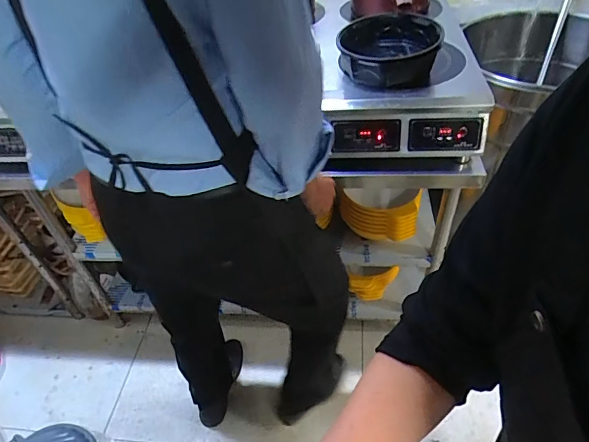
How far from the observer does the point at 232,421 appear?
4.279 feet

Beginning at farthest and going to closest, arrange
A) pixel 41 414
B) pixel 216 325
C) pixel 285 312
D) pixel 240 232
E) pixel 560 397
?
pixel 41 414
pixel 216 325
pixel 285 312
pixel 240 232
pixel 560 397

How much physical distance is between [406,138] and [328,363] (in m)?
0.635

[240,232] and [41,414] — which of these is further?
[41,414]

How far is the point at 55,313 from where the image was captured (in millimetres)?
1641

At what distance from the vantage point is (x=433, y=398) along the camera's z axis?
1.253 feet

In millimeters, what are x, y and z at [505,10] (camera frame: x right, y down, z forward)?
(637, -635, 1294)

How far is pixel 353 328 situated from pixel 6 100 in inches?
46.13

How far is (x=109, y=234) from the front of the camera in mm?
785

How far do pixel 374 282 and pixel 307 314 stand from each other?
403mm

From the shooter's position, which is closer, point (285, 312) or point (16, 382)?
point (285, 312)

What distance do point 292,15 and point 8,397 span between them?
1571mm

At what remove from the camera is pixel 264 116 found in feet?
1.672

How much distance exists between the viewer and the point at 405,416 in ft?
1.217

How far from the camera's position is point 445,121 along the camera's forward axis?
872 millimetres

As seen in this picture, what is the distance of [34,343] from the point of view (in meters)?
1.695

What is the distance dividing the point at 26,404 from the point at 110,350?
29.1cm

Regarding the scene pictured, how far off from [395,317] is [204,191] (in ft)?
3.319

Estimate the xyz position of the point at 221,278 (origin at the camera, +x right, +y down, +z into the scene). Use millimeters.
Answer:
(-120, 96, 702)

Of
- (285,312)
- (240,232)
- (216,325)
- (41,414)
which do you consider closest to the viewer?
(240,232)

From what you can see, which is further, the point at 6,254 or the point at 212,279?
the point at 6,254

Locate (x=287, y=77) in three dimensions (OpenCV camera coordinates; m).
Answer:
(-0.009, -0.169, 0.502)

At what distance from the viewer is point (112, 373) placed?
57.13 inches
